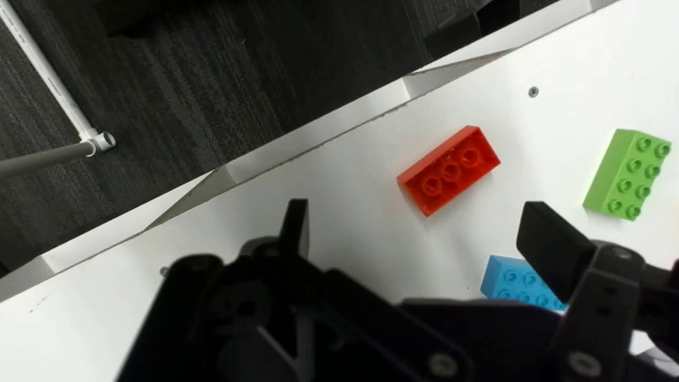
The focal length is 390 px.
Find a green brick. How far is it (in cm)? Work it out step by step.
Position in the image: (628, 171)
Endpoints: (609, 214), (645, 134)
Size in the image = √((645 − 609)² + (214 − 134)²) = 88 px
True size ≈ 6.2 cm
Depth = focal length × true size ÷ size in the image = 390 × 6.2 ÷ 88 = 27.5 cm
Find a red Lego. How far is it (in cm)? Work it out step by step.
Position in the image: (463, 159)
Endpoints: (411, 197), (487, 141)
Size in the image = √((487 − 411)² + (197 − 141)²) = 94 px
True size ≈ 6.6 cm
Depth = focal length × true size ÷ size in the image = 390 × 6.6 ÷ 94 = 27.4 cm
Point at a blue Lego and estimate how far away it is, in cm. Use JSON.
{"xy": [512, 283], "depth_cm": 29.7}
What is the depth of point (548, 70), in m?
0.283
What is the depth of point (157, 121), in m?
1.061
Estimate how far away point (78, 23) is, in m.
0.986
